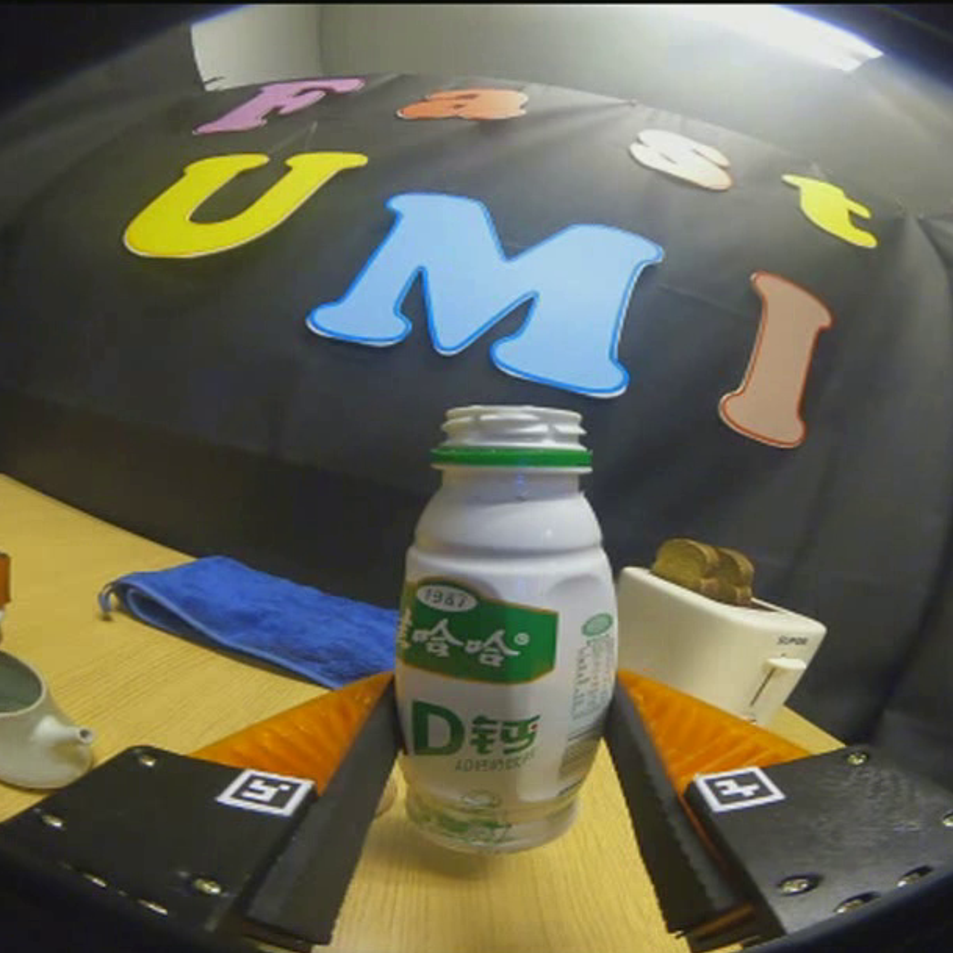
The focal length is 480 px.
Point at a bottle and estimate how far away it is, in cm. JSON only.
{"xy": [506, 606], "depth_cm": 10.1}
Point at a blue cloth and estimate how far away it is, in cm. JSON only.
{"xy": [227, 606], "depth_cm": 31.4}
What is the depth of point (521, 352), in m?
0.482
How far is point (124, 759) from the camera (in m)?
0.062
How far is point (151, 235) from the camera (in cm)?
43.1
